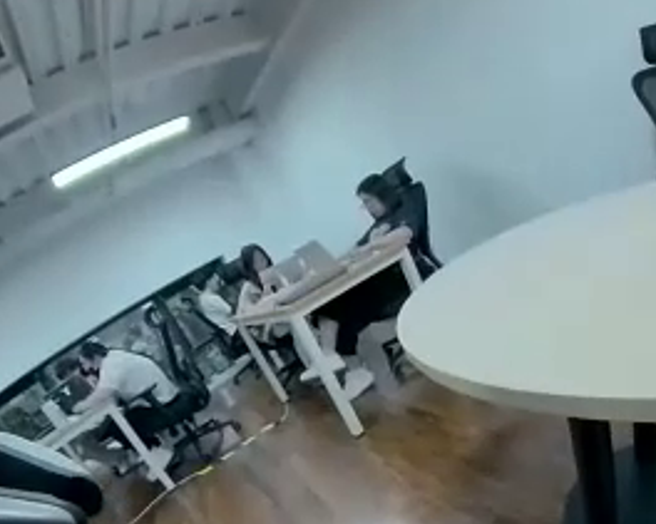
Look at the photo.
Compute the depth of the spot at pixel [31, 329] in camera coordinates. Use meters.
roughly 3.095 m
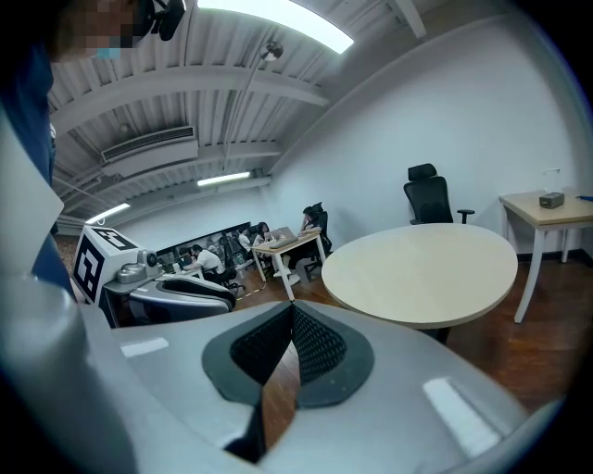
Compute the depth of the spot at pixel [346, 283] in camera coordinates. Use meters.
roughly 0.496 m
